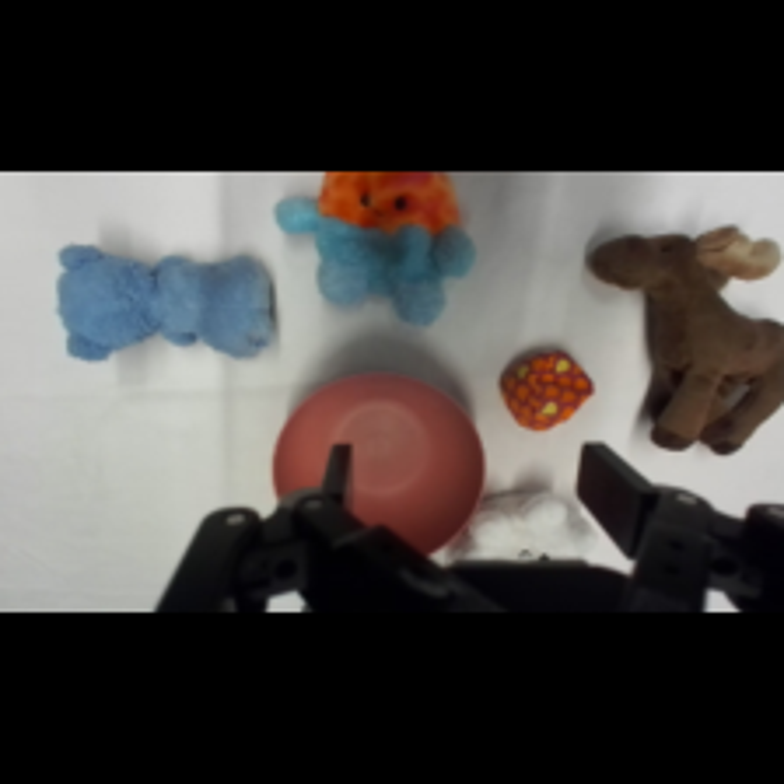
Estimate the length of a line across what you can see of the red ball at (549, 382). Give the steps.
Actual size ~ 7.1 cm
Opposite edges: (508, 410), (578, 364)
Size in the image = sqrt((578 - 508)**2 + (410 - 364)**2) = 84 px
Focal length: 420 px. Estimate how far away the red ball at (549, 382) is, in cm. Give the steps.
Distance from the camera = focal length * actual size / size in the image = 420 * 7.1 / 84 = 35.5 cm
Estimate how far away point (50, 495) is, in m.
0.421
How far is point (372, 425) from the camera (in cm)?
40.0
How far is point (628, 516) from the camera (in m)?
0.120
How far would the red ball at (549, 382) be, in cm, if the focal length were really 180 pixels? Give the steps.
Distance from the camera = focal length * actual size / size in the image = 180 * 7.1 / 84 = 15.2 cm
